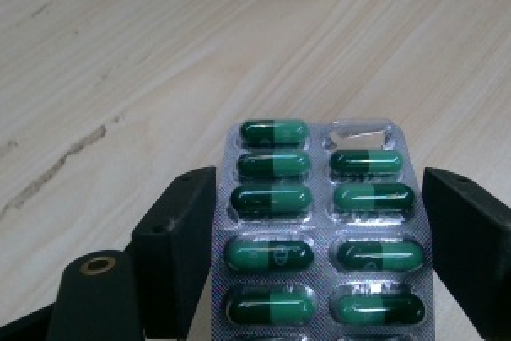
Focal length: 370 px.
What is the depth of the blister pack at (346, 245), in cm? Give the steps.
Physical size: about 5.1 cm
Opposite edges: (213, 245), (430, 245)
Size in the image = 430 - 213 = 217 px
Distance from the camera = focal length * physical size / size in the image = 370 * 5.1 / 217 = 8.7 cm
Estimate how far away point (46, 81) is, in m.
0.170
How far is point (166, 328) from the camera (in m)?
0.070
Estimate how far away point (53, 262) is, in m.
0.139
